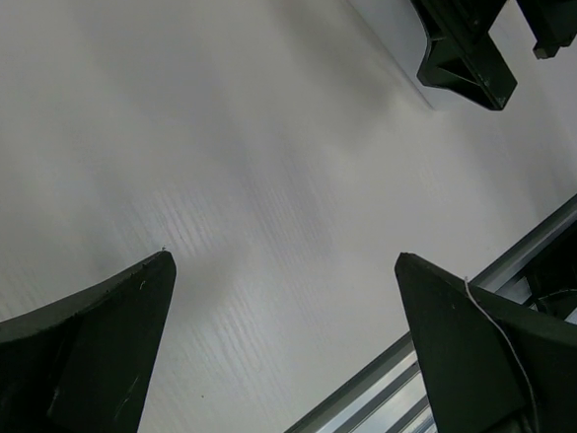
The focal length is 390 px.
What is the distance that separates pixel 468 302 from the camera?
0.313ft

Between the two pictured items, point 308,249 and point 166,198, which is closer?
point 166,198

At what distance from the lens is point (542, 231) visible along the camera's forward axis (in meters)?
0.391

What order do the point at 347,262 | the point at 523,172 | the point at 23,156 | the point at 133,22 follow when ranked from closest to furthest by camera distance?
the point at 23,156 < the point at 133,22 < the point at 347,262 < the point at 523,172

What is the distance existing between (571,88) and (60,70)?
0.509 m

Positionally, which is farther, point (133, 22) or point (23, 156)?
point (133, 22)

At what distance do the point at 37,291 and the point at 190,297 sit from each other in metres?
0.080

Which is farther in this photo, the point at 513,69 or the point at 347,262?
the point at 513,69

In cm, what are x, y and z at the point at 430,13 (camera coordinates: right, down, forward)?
(7.3, -10.5, 19.6)

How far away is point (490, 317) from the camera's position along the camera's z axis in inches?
3.38

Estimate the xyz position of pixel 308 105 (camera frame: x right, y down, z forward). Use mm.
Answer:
(14, -81, 281)

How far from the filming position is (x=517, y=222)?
376mm

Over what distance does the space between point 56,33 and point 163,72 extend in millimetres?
59

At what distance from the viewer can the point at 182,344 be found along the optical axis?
0.231 meters

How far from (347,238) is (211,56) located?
158mm

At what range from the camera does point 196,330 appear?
0.236 meters

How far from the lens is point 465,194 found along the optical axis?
34.6cm

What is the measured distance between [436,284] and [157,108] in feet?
0.634

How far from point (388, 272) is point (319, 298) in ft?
0.212

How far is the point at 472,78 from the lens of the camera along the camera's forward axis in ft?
0.782

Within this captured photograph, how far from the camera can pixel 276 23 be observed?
0.275 metres

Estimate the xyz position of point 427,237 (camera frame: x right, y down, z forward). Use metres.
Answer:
(0.117, 0.017, 0.323)

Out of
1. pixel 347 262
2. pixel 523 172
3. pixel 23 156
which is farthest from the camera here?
pixel 523 172
